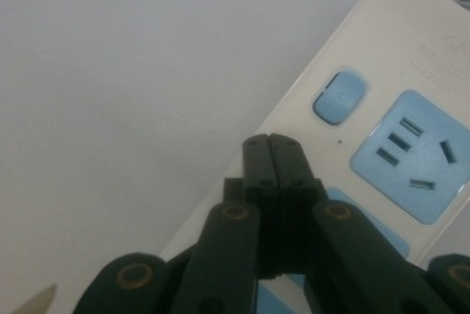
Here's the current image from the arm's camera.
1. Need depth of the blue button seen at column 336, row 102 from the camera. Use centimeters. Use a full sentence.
The camera sees the blue button seen at column 336, row 102 at a depth of 11 cm.
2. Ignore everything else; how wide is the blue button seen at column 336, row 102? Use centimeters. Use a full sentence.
The breadth of the blue button seen at column 336, row 102 is about 1 cm.
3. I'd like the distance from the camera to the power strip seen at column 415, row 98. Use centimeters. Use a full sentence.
The power strip seen at column 415, row 98 has a depth from the camera of 11 cm.
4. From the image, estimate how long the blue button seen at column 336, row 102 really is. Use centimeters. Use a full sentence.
The physical length of the blue button seen at column 336, row 102 comes to roughly 2 cm.
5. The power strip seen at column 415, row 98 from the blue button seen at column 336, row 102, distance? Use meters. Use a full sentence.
From the power strip seen at column 415, row 98 to the blue button seen at column 336, row 102 it is 0.03 m.
